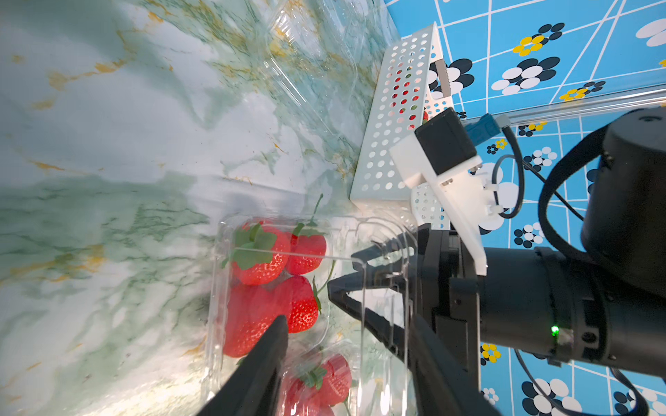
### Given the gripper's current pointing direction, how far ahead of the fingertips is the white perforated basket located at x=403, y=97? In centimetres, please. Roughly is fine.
28

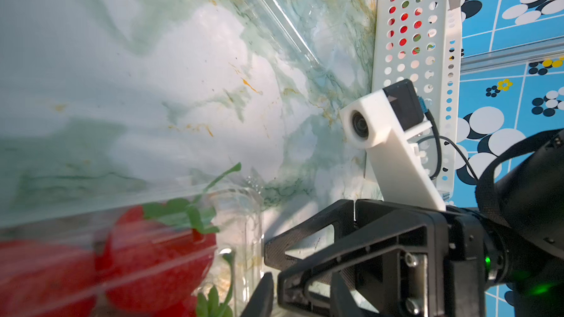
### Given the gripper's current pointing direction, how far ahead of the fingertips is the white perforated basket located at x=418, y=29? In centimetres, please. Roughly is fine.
23

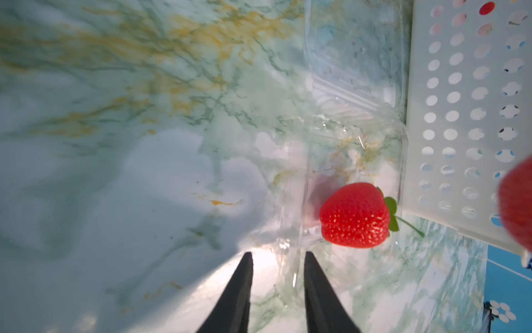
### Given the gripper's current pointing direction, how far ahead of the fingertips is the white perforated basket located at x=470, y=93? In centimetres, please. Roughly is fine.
9

